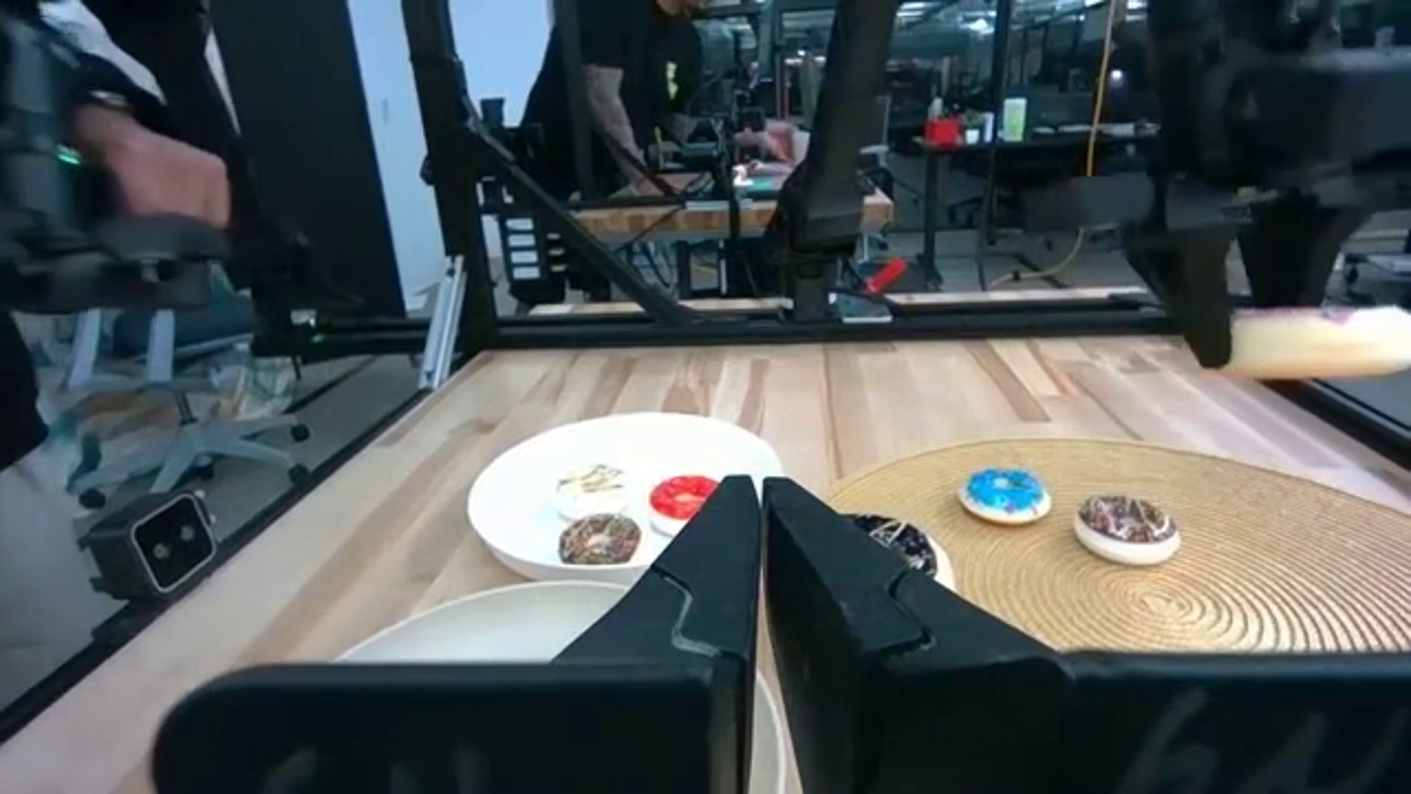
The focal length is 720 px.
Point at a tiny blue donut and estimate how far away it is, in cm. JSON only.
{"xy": [1006, 492], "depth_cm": 42.2}
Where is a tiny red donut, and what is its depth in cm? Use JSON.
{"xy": [684, 492], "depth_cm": 43.5}
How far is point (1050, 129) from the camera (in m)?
3.762
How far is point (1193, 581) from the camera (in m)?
0.357
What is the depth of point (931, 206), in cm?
395.3
